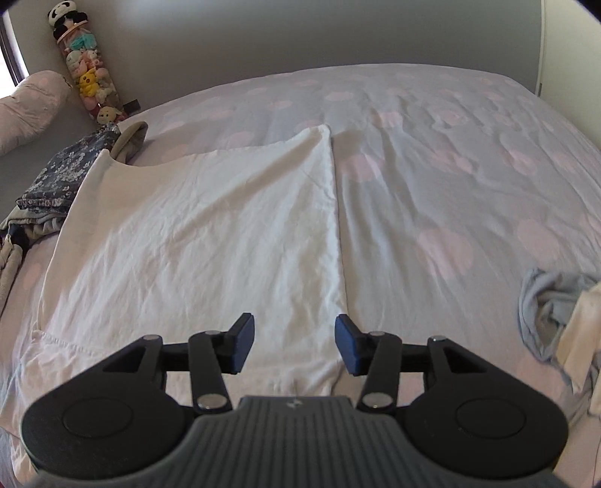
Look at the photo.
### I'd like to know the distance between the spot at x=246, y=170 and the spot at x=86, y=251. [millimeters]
I'd say 317 mm.

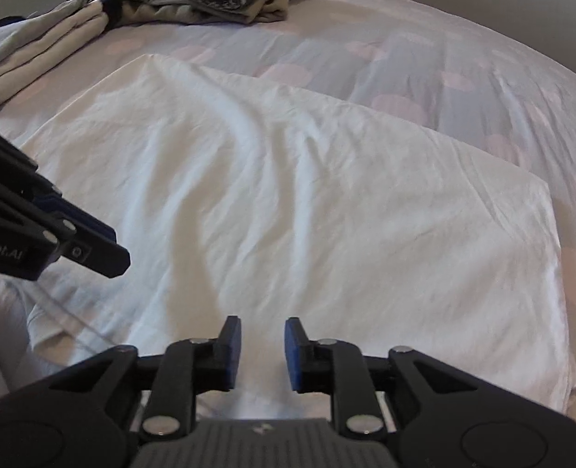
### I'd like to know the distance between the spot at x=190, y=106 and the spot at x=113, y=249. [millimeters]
I'd say 230 mm.

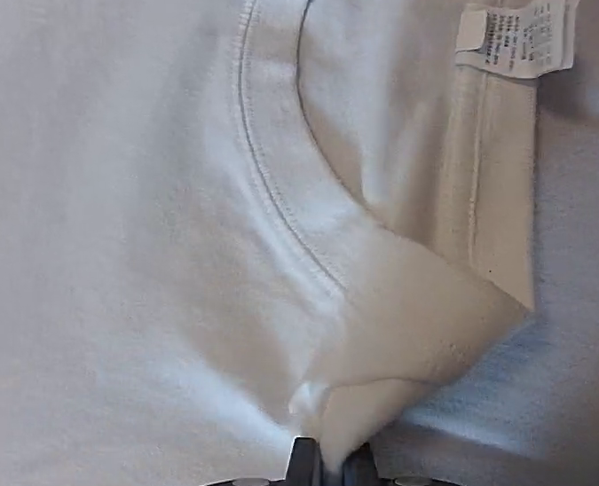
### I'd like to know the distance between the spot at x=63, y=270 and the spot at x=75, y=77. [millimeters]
I'd say 68 mm.

